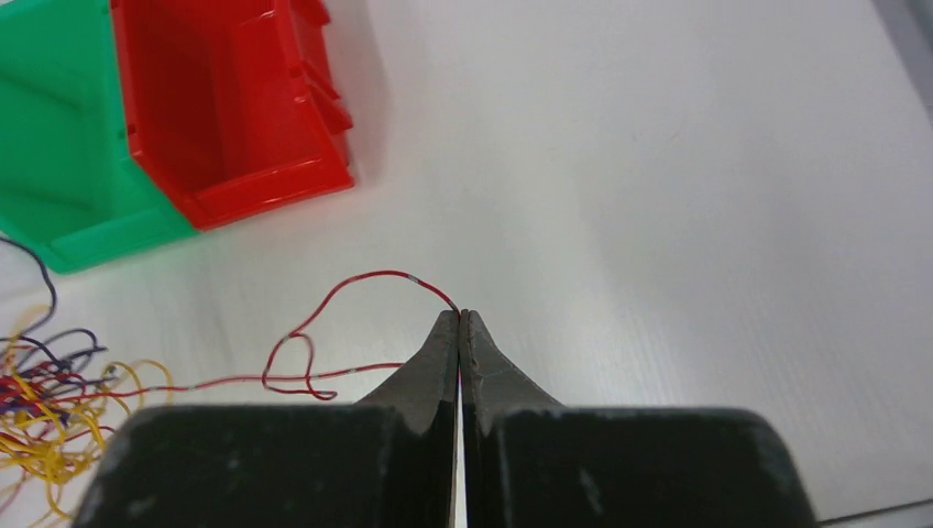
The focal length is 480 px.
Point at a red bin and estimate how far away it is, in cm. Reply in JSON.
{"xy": [238, 120], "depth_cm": 36.4}
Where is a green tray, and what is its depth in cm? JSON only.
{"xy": [86, 209], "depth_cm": 36.8}
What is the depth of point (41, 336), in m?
0.39
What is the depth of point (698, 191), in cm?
29.7
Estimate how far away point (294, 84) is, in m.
0.27
